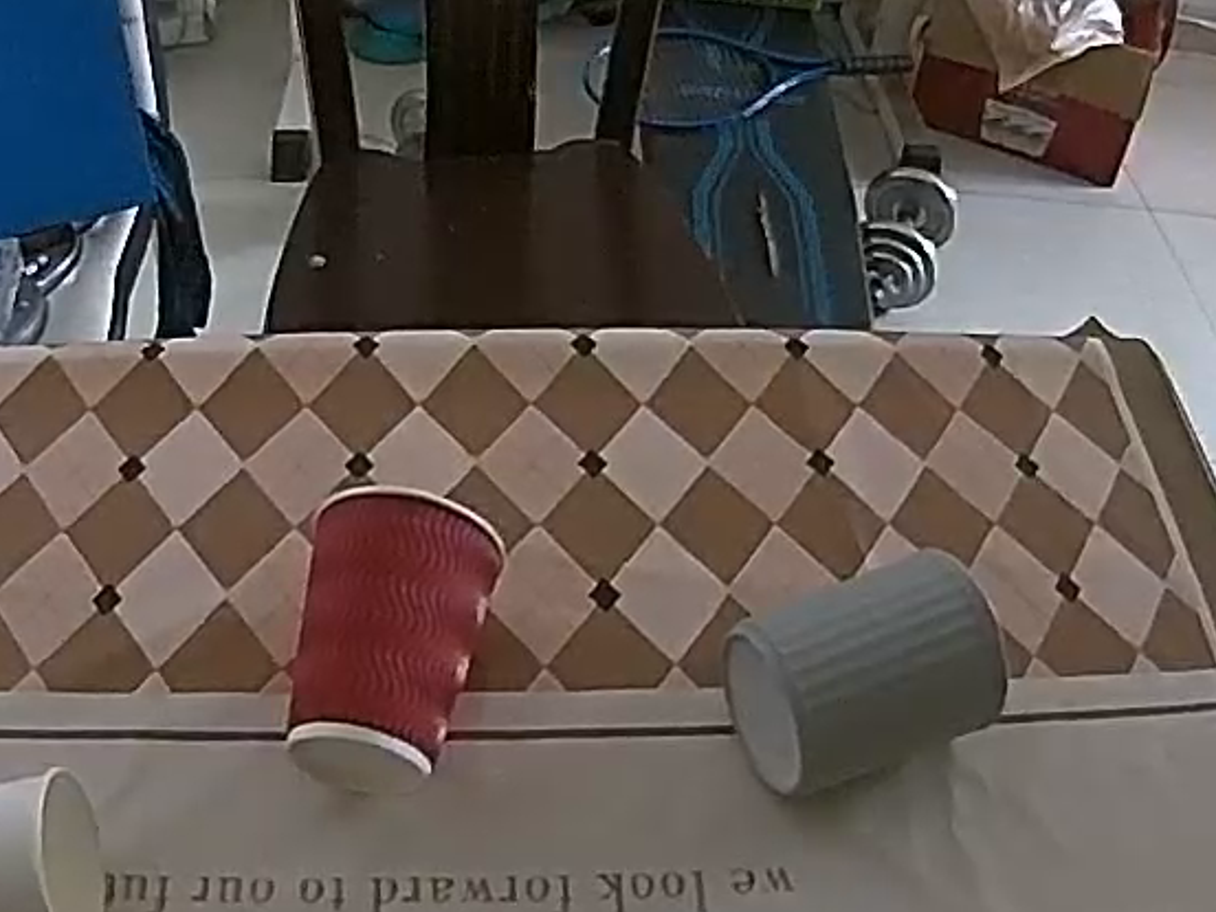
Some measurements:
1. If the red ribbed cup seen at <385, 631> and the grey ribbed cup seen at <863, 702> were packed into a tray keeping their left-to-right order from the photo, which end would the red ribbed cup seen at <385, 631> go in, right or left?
left
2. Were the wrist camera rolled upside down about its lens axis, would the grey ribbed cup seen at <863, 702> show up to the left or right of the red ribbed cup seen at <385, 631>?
left
